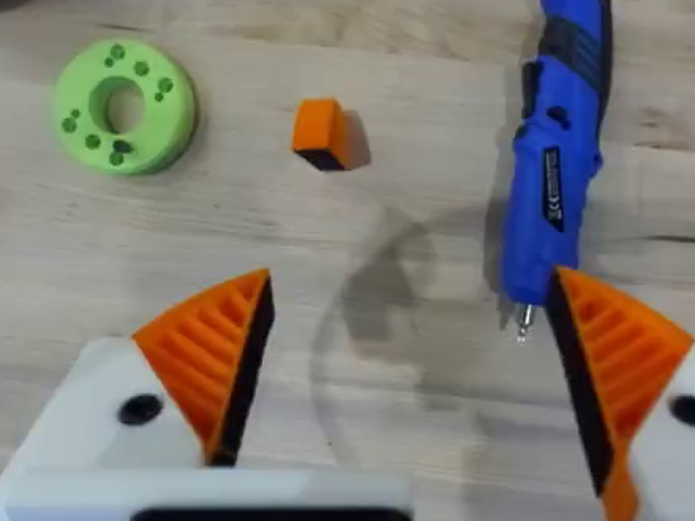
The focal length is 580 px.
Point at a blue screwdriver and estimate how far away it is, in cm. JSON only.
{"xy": [553, 138], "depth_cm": 34.8}
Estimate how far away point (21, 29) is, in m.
0.399
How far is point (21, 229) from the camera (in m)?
0.401
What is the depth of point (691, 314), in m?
0.387
